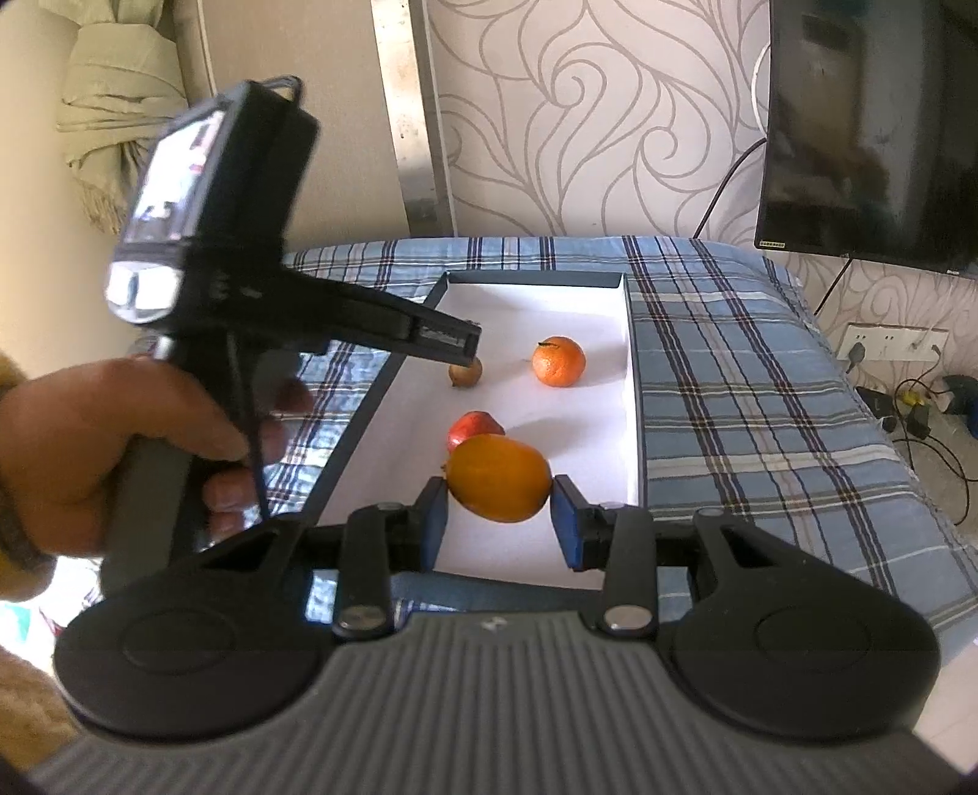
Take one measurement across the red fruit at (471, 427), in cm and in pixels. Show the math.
True span ≈ 3.1 cm
Edge pixels: (447, 435), (495, 420)
Span in the image = √((495 − 447)² + (435 − 420)²) = 50 px
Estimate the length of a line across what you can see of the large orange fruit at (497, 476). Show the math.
True span ≈ 2.6 cm
Edge pixels: (483, 516), (511, 439)
Span in the image = √((511 − 483)² + (516 − 439)²) = 82 px
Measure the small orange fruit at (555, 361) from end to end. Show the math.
True span ≈ 3.9 cm
Edge pixels: (531, 361), (585, 361)
Span in the image = 585 − 531 = 54 px
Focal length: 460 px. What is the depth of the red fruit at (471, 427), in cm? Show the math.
Distance = focal length × true span / span in the image = 460 × 3.1 / 50 = 28.5 cm
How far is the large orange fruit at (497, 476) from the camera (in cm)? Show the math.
Distance = focal length × true span / span in the image = 460 × 2.6 / 82 = 14.6 cm
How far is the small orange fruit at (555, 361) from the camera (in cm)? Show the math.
Distance = focal length × true span / span in the image = 460 × 3.9 / 54 = 33.2 cm
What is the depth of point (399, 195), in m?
0.599
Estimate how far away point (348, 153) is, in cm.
56.3
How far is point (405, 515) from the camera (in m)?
0.096
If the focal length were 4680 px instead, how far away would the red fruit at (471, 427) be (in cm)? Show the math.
Distance = focal length × true span / span in the image = 4680 × 3.1 / 50 = 290.2 cm
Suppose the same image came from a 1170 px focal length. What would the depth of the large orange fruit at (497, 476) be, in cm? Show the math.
Distance = focal length × true span / span in the image = 1170 × 2.6 / 82 = 37.1 cm
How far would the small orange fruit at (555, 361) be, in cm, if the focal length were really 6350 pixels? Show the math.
Distance = focal length × true span / span in the image = 6350 × 3.9 / 54 = 458.6 cm
